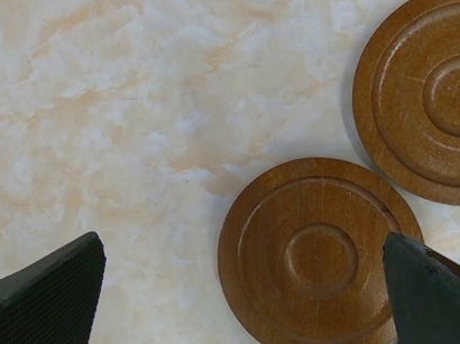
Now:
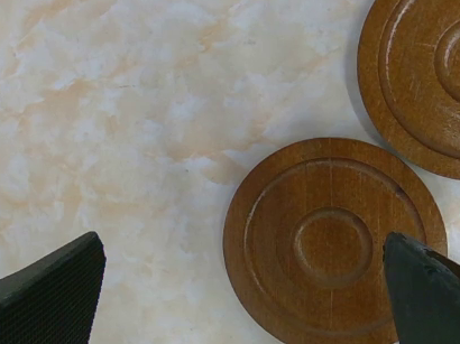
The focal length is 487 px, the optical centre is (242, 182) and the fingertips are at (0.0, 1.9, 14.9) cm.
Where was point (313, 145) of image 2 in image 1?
[308, 163]
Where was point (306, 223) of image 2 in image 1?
[297, 236]
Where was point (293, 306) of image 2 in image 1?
[280, 314]
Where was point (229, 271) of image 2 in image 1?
[221, 279]
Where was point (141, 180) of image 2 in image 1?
[142, 188]
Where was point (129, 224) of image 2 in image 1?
[127, 229]
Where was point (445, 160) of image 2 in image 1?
[429, 184]
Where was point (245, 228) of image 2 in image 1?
[240, 238]
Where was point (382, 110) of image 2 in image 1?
[373, 135]
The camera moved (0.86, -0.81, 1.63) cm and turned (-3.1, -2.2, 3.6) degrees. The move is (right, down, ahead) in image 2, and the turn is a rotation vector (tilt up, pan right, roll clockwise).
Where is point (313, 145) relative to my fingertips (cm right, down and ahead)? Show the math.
Same point in image 1: (308, 163)
Lens distortion: small
Corrected for the turn = (308, 163) rotated by (3.1, 2.2, -3.6) degrees = (325, 132)
Parallax in y = 132 − 145 = -13 px
Pixels from centre = 132 − 182 = -50 px
Depth = (focal length × move down − pixels from centre × move ahead) ÷ parallax = (487 × (-0.81) − (-50) × 1.63) ÷ (-13) = (-394.47 − (-81.5)) ÷ (-13) = -312.97 ÷ (-13) = 24.1 cm
Right of the camera = (x − centre x) × depth ÷ focal length = (313 − 242) × 24.1 ÷ 487 = 3.5 cm
Down from the camera = (y − centre y) × depth ÷ focal length = (145 − 182) × 24.1 ÷ 487 = -1.8 cm
From the fingertips = (right, down, depth) − fingertips = (3.5, -1.8, 24.1) − (0.0, 1.9, 14.9) = (3.5, -3.7, 9.2) cm
Would the fingertips close on that exact spot? no
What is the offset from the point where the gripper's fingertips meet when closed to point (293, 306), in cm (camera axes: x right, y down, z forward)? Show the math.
Same point in image 1: (280, 314)
Lens distortion: small
Corrected for the turn = (280, 314) rotated by (3.1, 2.2, -3.6) degrees = (306, 283)
Parallax in y = 283 − 306 = -23 px
Pixels from centre = 283 − 182 = 101 px
Depth = (focal length × move down − pixels from centre × move ahead) ÷ parallax = (487 × (-0.81) − 101 × 1.63) ÷ (-23) = (-394.47 − 164.63) ÷ (-23) = -559.1 ÷ (-23) = 24.3 cm
Right of the camera = (x − centre x) × depth ÷ focal length = (293 − 242) × 24.3 ÷ 487 = 2.5 cm
Down from the camera = (y − centre y) × depth ÷ focal length = (306 − 182) × 24.3 ÷ 487 = 6.2 cm
From the fingertips = (right, down, depth) − fingertips = (2.5, 6.2, 24.3) − (0.0, 1.9, 14.9) = (2.5, 4.3, 9.4) cm
Would the fingertips close on that exact spot? no
